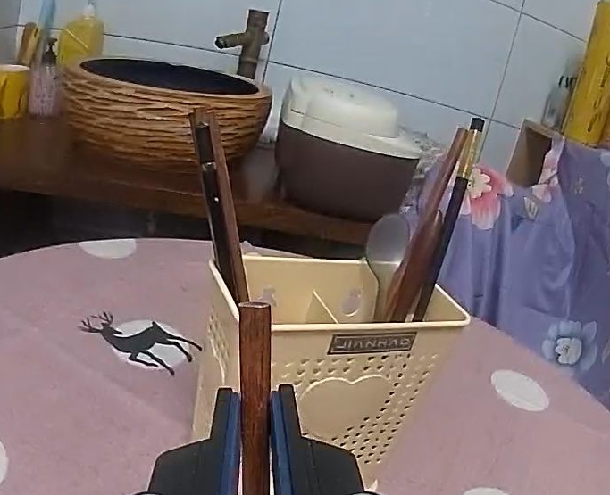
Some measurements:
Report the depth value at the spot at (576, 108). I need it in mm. Estimated at 1159 mm.
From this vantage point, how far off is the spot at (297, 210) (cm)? Around 86.7 cm.
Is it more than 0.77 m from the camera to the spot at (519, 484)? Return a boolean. false
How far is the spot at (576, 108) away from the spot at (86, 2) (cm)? 115.3 cm or so.
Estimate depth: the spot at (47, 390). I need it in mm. Around 371 mm.
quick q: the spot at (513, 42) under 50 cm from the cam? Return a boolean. false
